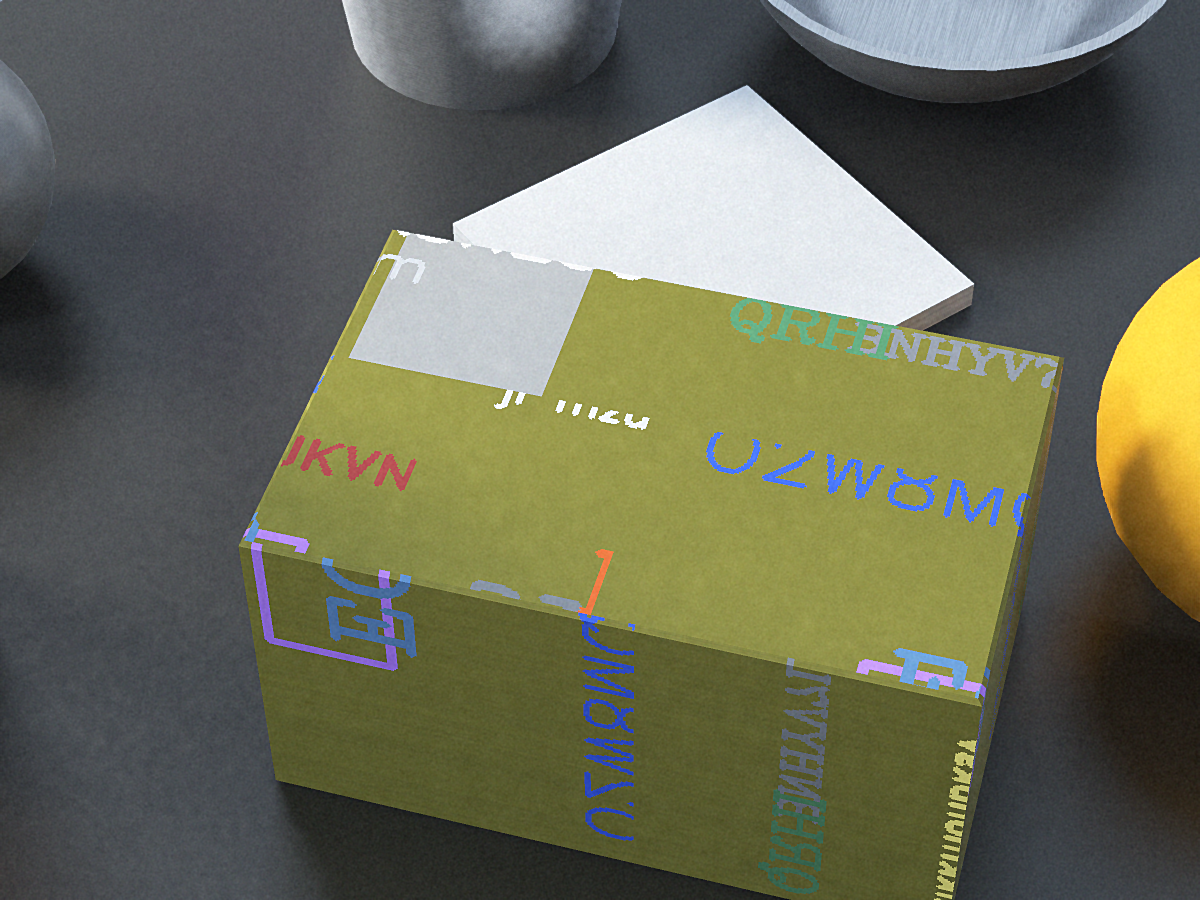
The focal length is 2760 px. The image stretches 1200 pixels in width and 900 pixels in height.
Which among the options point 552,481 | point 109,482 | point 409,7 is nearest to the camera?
point 552,481

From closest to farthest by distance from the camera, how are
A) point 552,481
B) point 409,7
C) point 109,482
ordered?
point 552,481, point 109,482, point 409,7

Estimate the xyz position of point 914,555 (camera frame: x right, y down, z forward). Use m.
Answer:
(0.051, 0.017, 0.444)

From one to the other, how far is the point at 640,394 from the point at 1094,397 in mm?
129

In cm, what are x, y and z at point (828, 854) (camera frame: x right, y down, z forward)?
(3.8, 6.8, 46.4)

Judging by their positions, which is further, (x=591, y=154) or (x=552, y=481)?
(x=591, y=154)

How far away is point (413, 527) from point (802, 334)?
0.258ft

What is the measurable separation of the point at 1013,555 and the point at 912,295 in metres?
0.135

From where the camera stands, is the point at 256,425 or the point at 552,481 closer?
the point at 552,481

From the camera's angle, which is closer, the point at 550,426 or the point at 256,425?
the point at 550,426

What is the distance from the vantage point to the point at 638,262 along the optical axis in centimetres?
57.7

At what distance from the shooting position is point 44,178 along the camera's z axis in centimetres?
56.0

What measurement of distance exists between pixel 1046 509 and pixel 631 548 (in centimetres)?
12.4

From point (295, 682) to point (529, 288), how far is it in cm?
8.0

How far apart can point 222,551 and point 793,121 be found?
17.1cm

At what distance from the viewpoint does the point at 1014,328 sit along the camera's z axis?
0.571 metres

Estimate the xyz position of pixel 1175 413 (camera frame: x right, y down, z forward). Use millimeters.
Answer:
(99, -6, 477)

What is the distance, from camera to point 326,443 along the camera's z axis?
46.1 centimetres

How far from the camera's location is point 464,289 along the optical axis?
486 millimetres

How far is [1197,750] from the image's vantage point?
49.9 cm

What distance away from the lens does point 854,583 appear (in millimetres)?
440

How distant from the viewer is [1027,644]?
51.5 centimetres

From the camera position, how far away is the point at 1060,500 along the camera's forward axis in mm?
539
